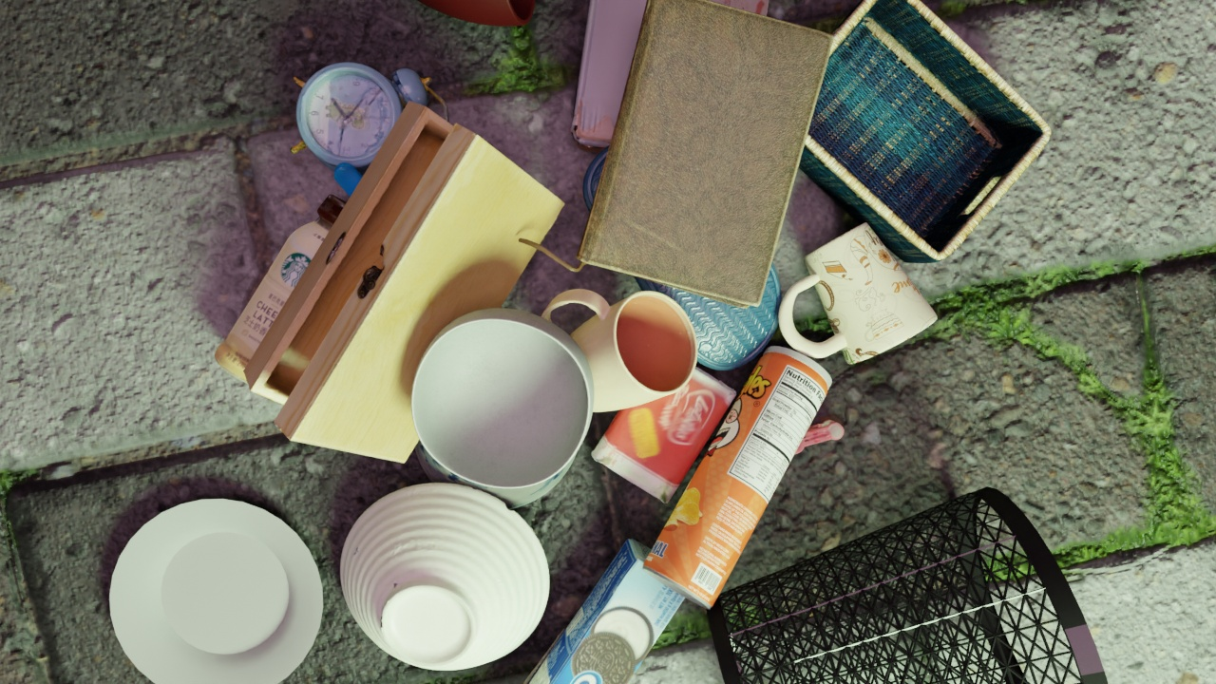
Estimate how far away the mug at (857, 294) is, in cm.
72.4
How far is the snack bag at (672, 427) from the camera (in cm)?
74.2
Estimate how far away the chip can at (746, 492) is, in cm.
70.7
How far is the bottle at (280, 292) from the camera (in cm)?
70.4
